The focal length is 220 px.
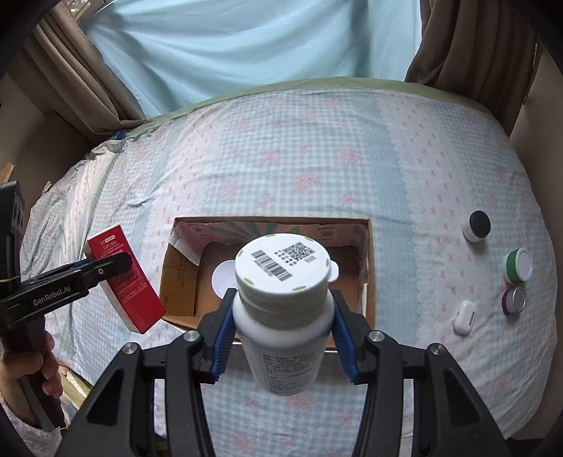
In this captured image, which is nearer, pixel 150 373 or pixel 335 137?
pixel 150 373

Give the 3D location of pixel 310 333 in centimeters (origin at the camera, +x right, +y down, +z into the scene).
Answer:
(1.2, 4.0, 8.6)

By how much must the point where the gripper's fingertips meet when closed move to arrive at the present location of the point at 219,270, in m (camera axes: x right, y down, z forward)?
(-0.106, 0.012, 0.222)

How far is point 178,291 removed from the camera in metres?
0.339

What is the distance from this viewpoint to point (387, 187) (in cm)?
37.6

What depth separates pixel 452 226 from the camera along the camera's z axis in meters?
0.322

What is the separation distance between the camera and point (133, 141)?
65.6 cm

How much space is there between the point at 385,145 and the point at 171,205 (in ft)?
1.715

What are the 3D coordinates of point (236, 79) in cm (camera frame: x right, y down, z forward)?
(-19.4, -70.2, 73.2)

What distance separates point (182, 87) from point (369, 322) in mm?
1135

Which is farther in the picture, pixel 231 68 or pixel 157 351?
pixel 231 68

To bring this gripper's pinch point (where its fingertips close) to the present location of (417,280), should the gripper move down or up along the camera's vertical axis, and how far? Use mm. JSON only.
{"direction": "down", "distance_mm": 31}

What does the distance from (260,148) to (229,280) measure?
0.314m

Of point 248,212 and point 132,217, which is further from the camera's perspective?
point 132,217

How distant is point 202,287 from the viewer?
38.9 cm

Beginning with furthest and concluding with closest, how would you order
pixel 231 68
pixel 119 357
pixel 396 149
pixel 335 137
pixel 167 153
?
1. pixel 231 68
2. pixel 167 153
3. pixel 335 137
4. pixel 396 149
5. pixel 119 357

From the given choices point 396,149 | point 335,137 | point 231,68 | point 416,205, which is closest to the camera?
point 416,205

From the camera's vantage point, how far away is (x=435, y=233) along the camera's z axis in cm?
32.8

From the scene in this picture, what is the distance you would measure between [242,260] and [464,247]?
0.423 metres

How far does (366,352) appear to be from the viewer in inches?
2.81

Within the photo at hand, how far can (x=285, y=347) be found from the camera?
0.085 meters

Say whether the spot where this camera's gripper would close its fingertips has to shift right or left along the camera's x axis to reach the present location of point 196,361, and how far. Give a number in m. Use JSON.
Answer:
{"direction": "left", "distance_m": 0.033}

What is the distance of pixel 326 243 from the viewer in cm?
34.5

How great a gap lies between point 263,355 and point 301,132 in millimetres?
489

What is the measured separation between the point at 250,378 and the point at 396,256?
0.329 meters

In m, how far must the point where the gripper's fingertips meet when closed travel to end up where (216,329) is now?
0.054

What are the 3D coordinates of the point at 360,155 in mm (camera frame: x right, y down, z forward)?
(166, -180, 411)
